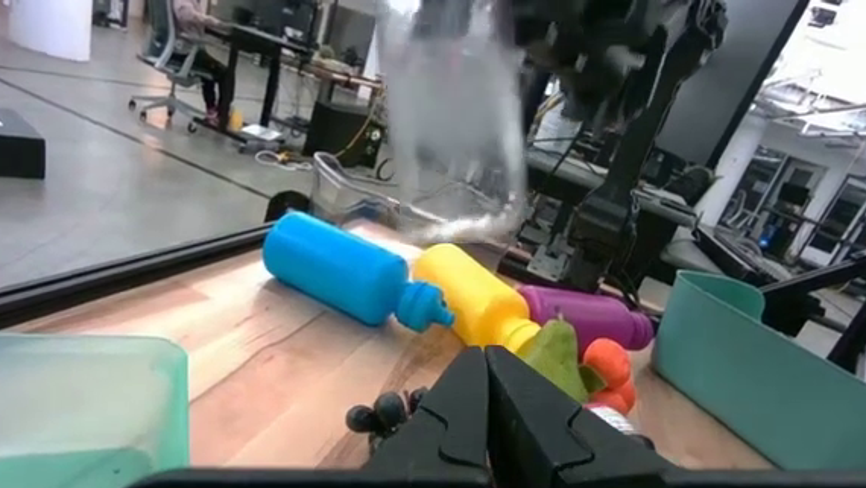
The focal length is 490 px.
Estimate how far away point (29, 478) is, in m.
0.245
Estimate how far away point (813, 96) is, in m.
4.518
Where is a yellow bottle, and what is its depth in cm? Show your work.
Position in the image: (488, 306)
Edge pixels: (456, 316), (496, 276)
Apparent size = √((496 − 456)² + (316 − 276)²) = 57 px
Actual size ≈ 5.7 cm
Distance from the camera = focal length × actual size ÷ apparent size = 490 × 5.7 ÷ 57 = 49.0 cm
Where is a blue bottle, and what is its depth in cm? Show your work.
Position in the image: (322, 260)
Edge pixels: (269, 233), (450, 324)
Apparent size = √((450 − 269)² + (324 − 233)²) = 203 px
Actual size ≈ 19.8 cm
Distance from the camera = focal length × actual size ÷ apparent size = 490 × 19.8 ÷ 203 = 47.8 cm
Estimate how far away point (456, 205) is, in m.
0.258
